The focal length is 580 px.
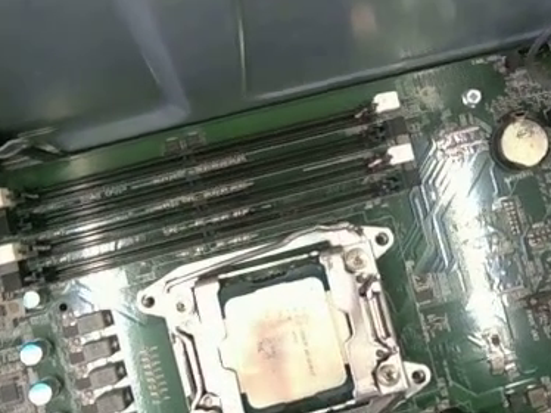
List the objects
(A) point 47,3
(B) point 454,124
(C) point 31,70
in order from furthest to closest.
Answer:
(B) point 454,124 > (C) point 31,70 > (A) point 47,3

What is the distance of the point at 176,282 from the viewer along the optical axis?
0.227 m

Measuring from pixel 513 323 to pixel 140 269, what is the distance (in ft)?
0.496

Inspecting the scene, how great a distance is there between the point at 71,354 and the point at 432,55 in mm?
184

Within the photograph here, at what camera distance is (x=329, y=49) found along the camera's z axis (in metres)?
0.195

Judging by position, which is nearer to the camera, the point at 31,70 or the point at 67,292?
the point at 31,70

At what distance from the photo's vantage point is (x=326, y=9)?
162mm

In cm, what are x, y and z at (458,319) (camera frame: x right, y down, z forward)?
(7.4, 4.6, 23.1)

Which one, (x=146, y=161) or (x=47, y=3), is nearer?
(x=47, y=3)

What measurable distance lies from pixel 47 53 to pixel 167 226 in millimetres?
93

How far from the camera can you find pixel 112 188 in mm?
232

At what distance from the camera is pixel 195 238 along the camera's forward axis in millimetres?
231

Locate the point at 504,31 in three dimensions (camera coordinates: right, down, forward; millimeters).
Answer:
(89, -68, 223)

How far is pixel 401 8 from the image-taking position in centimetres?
17.5

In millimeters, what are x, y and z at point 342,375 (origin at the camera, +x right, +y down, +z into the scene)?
(26, 65, 221)

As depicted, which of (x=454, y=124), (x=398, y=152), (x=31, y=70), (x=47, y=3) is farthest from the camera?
(x=454, y=124)

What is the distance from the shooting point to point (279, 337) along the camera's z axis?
0.725 feet

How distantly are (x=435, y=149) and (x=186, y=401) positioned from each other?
141 millimetres

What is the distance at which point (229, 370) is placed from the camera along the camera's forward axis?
220mm

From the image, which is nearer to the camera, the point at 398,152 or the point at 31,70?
the point at 31,70

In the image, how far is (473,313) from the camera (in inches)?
9.12

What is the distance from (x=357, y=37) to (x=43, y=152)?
12.8cm

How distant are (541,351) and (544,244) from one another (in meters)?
0.044
